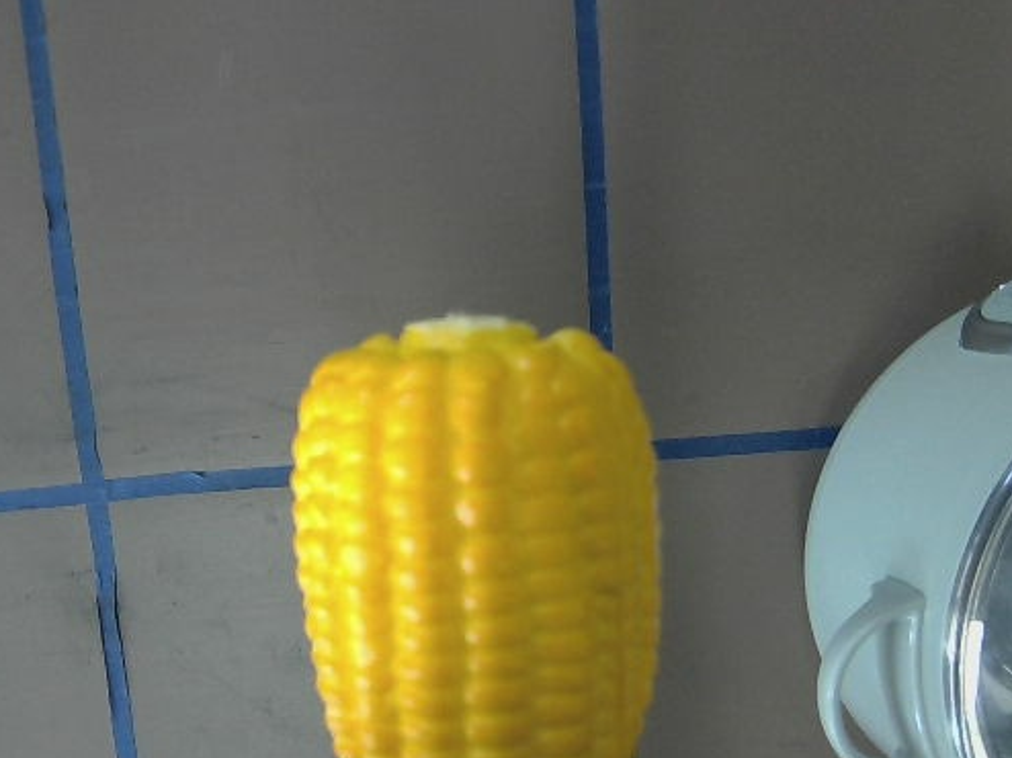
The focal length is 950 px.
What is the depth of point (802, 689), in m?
0.458
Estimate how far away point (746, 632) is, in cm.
45.3
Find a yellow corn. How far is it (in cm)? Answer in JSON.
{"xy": [474, 474], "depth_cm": 11.4}
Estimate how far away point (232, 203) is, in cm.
42.3
